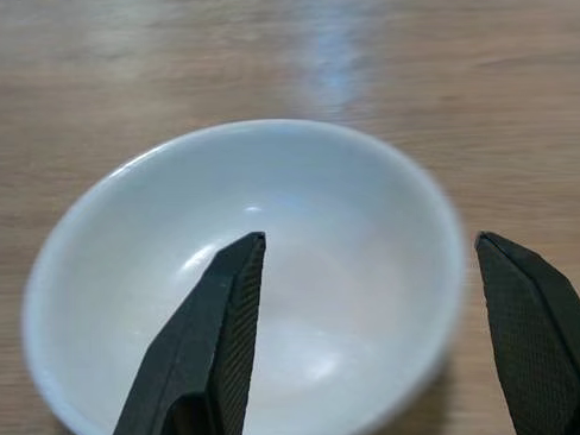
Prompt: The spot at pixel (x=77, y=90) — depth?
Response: 36.1 cm

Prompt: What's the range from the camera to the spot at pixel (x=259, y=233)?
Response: 10.9 cm

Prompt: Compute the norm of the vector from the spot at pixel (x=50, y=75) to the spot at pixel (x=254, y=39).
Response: 16.4 cm

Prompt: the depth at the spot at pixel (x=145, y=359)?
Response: 7.6 cm

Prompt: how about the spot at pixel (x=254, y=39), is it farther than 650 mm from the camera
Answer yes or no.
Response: No

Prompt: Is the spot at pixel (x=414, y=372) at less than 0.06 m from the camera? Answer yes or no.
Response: No

